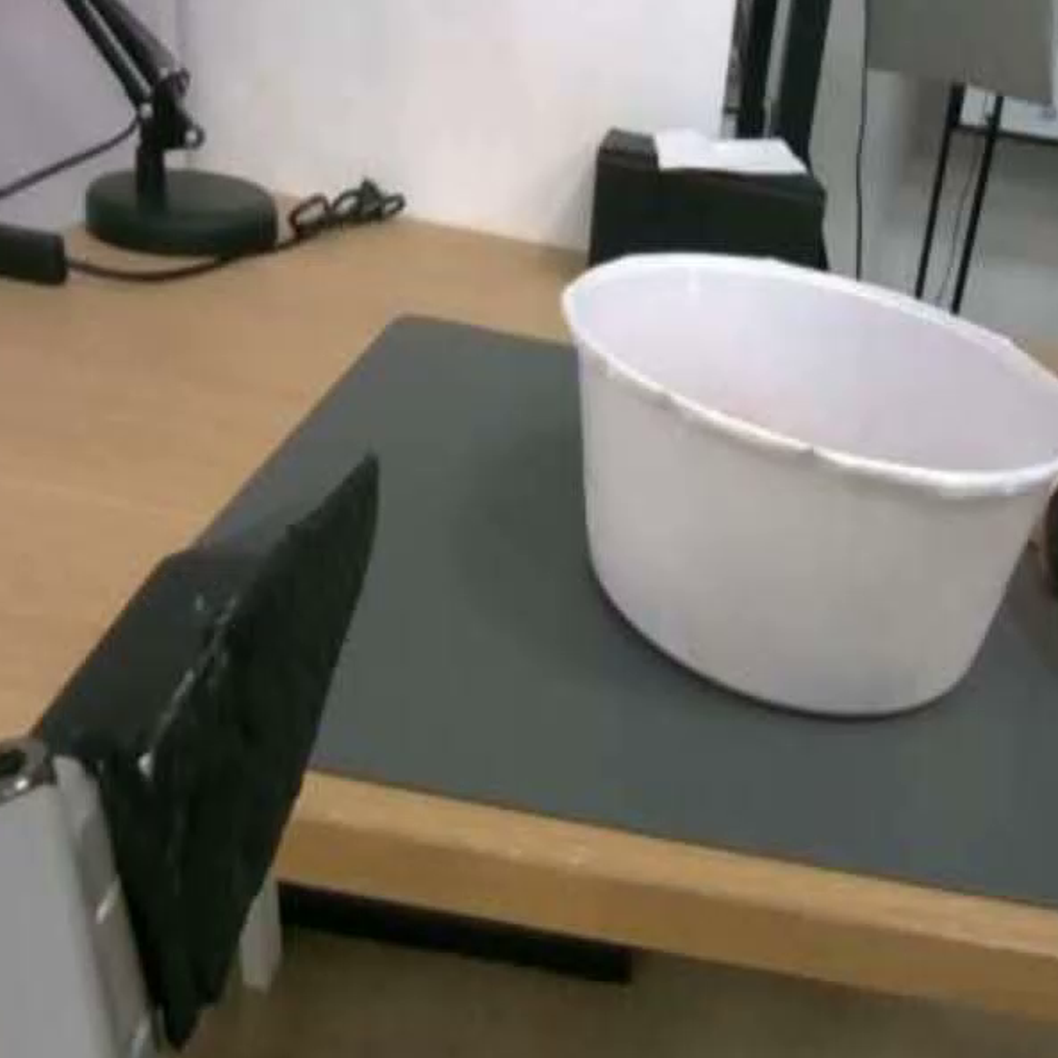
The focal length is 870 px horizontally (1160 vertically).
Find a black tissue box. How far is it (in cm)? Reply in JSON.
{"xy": [652, 209], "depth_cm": 72.7}
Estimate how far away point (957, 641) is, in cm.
34.6
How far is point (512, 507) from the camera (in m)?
0.442
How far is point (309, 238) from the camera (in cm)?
75.0
